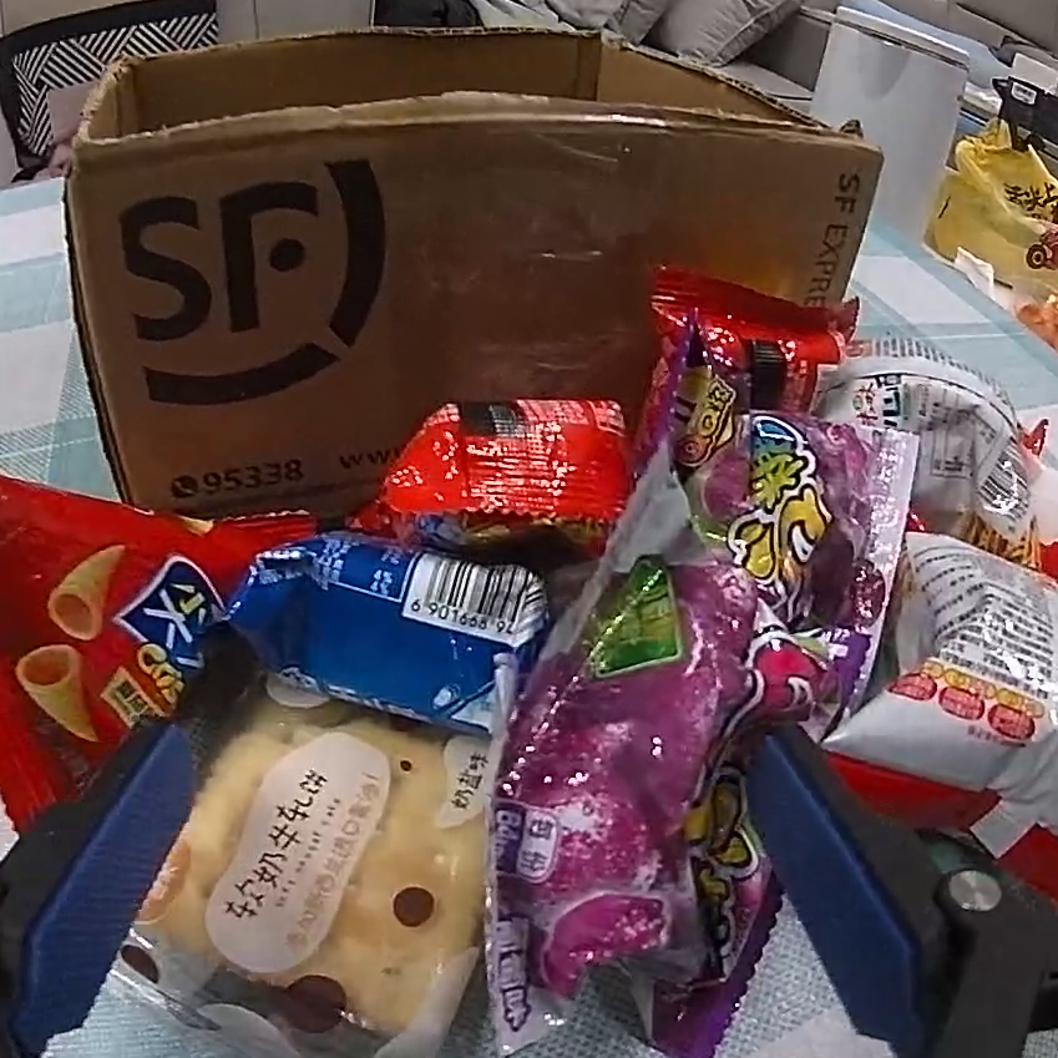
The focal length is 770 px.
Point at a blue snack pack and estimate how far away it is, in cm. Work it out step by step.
Position in the image: (360, 619)
Edges: (370, 704), (402, 548)
Size in the image = sqrt((402 - 370)^2 + (704 - 548)^2) = 159 px
True size ≈ 3.8 cm
Depth = focal length * true size / size in the image = 770 * 3.8 / 159 = 18.4 cm
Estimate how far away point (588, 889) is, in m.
0.12
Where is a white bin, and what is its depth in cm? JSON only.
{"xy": [886, 75], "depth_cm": 65.8}
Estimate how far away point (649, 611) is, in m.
0.14
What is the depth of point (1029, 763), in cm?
14.1
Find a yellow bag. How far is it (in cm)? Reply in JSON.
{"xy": [1003, 203], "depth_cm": 78.5}
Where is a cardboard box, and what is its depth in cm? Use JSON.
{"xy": [325, 237], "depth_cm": 18.5}
